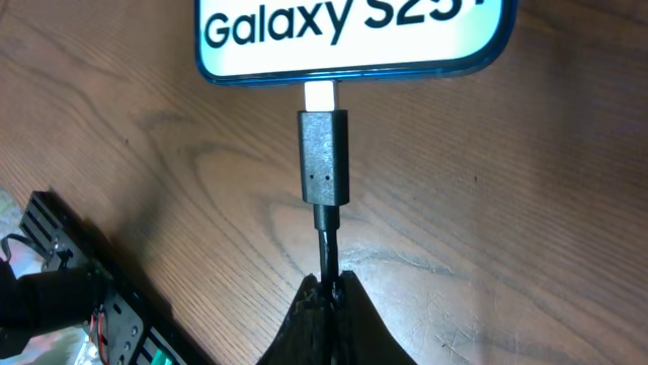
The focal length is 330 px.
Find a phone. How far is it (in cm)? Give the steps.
Position in the image: (270, 42)
Opposite edges: (195, 42), (505, 42)
Size in pixels = 505 - 195 = 310 px
True size ≈ 7.5 cm
Distance from the camera = focal length * true size / size in pixels = 330 * 7.5 / 310 = 8.0 cm
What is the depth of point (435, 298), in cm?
24.3
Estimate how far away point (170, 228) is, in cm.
37.0
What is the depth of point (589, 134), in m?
0.212
